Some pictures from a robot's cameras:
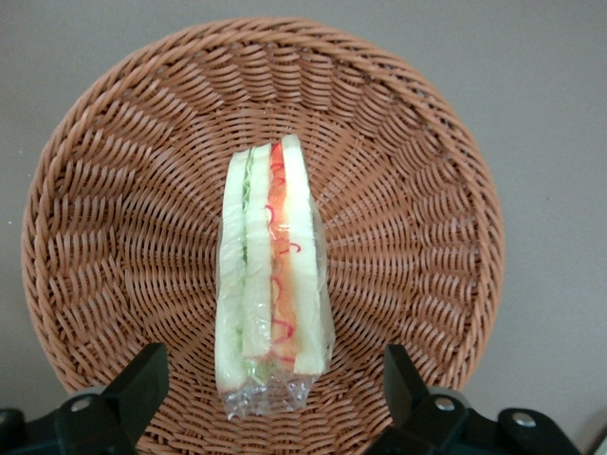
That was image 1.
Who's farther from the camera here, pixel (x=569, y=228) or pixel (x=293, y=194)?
That's pixel (x=569, y=228).
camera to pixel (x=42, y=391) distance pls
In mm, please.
The camera is 288 millimetres from pixel (x=42, y=391).
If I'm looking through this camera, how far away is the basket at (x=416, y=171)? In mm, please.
About 248 millimetres from the camera.
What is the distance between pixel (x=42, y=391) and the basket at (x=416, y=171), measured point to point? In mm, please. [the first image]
They're about 330 millimetres apart.
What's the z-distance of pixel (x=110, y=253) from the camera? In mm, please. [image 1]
Its depth is about 261 millimetres.
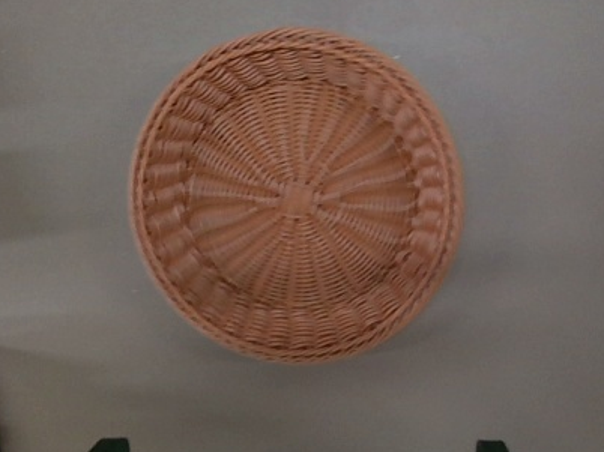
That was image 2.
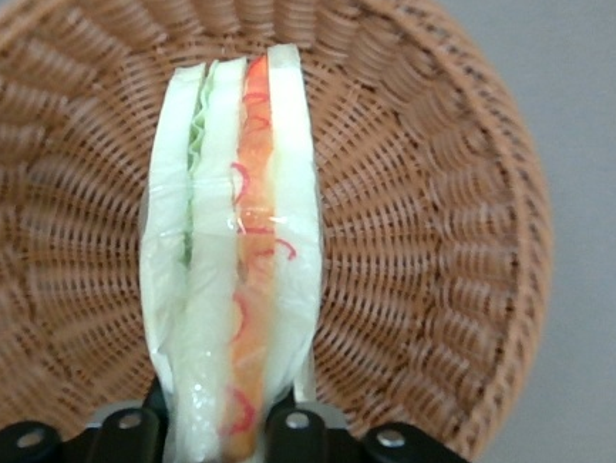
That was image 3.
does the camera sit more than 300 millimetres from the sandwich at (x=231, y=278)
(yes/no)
No.
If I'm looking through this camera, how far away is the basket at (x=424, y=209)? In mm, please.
Estimated at 289 millimetres.
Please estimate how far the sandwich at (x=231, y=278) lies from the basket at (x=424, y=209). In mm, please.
My estimate is 178 millimetres.
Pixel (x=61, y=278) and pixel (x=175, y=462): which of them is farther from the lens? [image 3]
I think pixel (x=61, y=278).
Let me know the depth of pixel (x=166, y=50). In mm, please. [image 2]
About 561 millimetres from the camera.
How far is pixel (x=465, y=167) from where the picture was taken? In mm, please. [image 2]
Estimated at 547 millimetres.
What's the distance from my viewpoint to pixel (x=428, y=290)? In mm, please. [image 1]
Close to 261 millimetres.
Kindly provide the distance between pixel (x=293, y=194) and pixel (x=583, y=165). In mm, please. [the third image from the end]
Roughly 239 millimetres in a straight line.
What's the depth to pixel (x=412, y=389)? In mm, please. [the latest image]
Roughly 291 millimetres from the viewpoint.
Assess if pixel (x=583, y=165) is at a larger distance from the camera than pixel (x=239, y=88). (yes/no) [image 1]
Yes.
